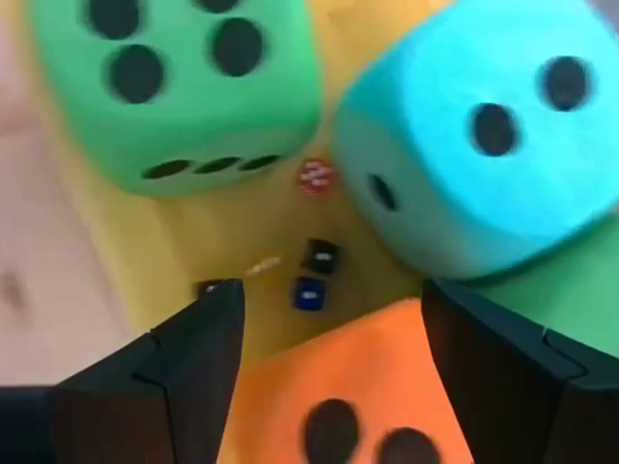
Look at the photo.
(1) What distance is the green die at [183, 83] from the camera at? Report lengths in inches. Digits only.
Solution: 4.5
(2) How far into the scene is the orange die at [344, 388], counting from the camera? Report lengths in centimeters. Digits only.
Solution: 11.2
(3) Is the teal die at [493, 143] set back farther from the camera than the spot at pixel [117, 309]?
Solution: no
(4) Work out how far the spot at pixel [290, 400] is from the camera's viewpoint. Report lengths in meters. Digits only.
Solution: 0.111
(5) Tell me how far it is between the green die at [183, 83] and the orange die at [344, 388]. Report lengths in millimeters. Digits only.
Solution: 94
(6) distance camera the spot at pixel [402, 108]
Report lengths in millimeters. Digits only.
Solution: 123
